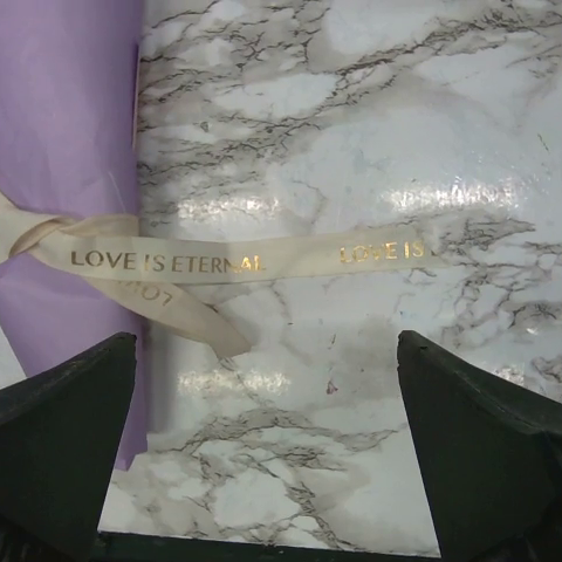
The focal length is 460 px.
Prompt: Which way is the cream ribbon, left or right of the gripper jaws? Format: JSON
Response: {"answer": "left"}

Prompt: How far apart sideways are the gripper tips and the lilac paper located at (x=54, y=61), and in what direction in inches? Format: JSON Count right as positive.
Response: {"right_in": -4.2}

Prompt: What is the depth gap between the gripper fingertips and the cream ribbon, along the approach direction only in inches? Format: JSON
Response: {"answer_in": 3.6}

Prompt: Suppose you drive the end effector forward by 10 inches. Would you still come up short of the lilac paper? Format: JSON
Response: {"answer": false}

